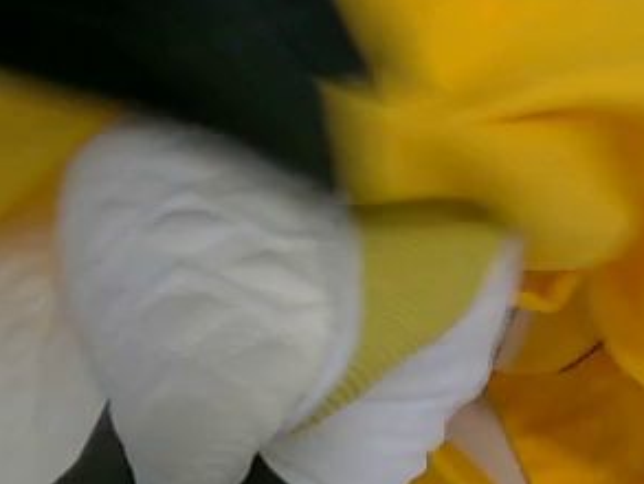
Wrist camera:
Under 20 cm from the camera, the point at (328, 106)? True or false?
True
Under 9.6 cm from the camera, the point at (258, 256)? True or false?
False
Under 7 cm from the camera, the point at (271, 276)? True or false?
False
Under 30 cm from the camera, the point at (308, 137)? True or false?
True
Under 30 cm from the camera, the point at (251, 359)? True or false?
True
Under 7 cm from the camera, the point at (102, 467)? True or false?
False
